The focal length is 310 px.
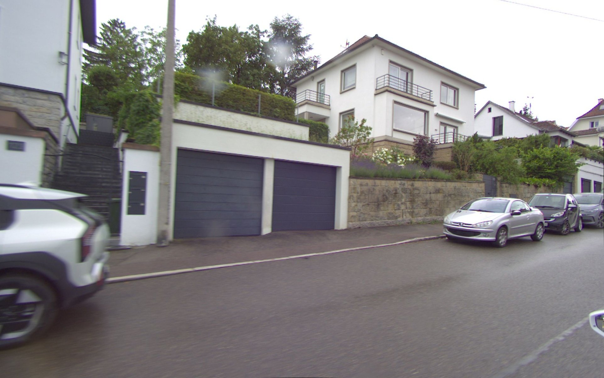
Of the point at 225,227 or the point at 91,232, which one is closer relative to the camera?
the point at 91,232

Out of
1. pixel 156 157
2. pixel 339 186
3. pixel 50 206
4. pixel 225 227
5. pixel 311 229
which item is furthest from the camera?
pixel 339 186

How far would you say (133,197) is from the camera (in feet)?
24.9

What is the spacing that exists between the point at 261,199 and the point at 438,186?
903 centimetres

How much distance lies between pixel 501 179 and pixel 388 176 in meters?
9.81

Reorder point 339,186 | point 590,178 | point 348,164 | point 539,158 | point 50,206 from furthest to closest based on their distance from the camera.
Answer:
1. point 590,178
2. point 539,158
3. point 348,164
4. point 339,186
5. point 50,206

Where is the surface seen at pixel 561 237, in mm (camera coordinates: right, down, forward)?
(8557, 1478, 10297)

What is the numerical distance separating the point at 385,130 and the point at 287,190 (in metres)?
11.6

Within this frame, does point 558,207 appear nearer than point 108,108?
Yes

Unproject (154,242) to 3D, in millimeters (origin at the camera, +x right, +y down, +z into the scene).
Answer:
(-3706, 1213, 7655)

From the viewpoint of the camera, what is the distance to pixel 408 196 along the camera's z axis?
43.9 ft

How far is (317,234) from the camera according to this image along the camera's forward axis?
31.7 ft

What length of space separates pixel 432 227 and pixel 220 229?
7.67m

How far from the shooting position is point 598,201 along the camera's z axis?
14.4m

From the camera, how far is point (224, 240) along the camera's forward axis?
847 cm

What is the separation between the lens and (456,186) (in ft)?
50.7

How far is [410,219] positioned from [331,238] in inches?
222

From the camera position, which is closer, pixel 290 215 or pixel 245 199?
pixel 245 199

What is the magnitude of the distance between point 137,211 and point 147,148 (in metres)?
1.53

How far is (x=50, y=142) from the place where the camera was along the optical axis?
1015cm

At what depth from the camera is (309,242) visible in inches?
332

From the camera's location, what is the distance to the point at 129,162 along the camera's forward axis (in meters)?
7.57

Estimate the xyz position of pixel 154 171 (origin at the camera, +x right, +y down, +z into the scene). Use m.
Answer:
(-3.82, -0.48, 7.88)
